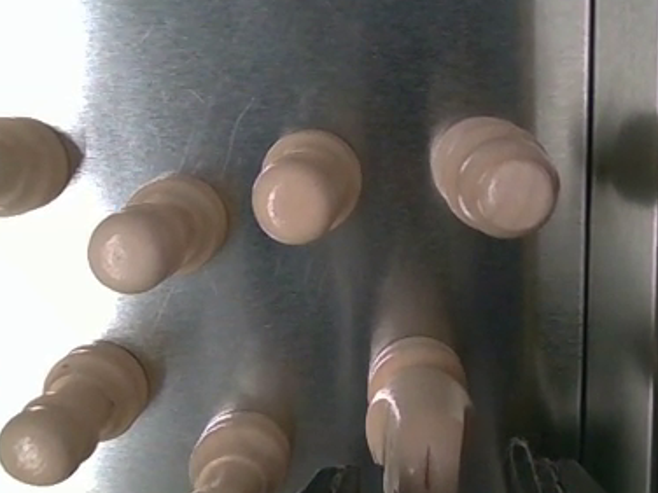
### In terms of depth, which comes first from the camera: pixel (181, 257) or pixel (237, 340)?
pixel (181, 257)

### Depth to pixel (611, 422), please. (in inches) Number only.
5.0

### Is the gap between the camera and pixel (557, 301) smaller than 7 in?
Yes

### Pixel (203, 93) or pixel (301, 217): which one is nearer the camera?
pixel (301, 217)

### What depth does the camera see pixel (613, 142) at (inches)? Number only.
4.7

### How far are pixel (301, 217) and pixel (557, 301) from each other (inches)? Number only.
2.0

